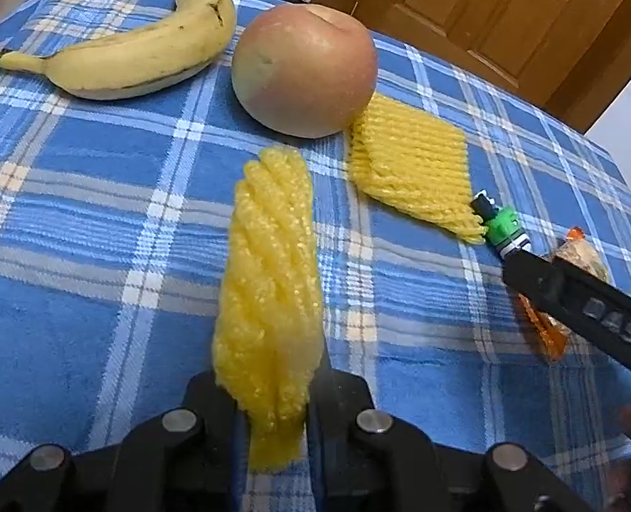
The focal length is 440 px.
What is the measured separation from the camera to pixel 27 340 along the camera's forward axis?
0.118 m

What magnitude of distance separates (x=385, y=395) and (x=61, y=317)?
11.9 centimetres

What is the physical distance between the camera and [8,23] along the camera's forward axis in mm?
243

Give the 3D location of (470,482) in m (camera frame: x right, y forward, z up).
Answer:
(0.029, 0.068, -0.041)

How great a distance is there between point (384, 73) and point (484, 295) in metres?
0.172

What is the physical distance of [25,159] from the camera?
14.9 cm

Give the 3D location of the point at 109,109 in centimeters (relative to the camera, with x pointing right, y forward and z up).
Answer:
(-9.6, 18.1, 6.8)

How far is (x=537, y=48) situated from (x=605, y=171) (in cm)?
116.4

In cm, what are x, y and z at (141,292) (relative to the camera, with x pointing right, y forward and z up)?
(-6.0, 14.4, -1.3)

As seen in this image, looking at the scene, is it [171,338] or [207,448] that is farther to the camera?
[171,338]

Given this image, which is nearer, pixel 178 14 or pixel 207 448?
pixel 207 448

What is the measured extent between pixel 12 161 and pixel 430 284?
0.192m

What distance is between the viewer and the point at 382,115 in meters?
0.221

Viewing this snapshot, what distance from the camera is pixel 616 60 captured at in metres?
0.977

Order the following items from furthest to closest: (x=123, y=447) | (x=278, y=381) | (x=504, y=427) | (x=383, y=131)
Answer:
(x=383, y=131) → (x=504, y=427) → (x=278, y=381) → (x=123, y=447)

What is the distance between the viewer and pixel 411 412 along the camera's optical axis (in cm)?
15.9

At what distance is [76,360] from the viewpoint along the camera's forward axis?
0.402 ft

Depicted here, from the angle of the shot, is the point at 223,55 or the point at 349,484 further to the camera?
the point at 223,55

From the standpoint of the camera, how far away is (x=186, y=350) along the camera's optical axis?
0.459 ft

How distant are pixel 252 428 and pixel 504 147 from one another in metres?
0.289

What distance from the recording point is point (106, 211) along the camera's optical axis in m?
0.154

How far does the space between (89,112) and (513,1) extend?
4.885 feet

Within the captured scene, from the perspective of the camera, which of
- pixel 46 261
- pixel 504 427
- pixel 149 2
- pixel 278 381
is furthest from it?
pixel 149 2
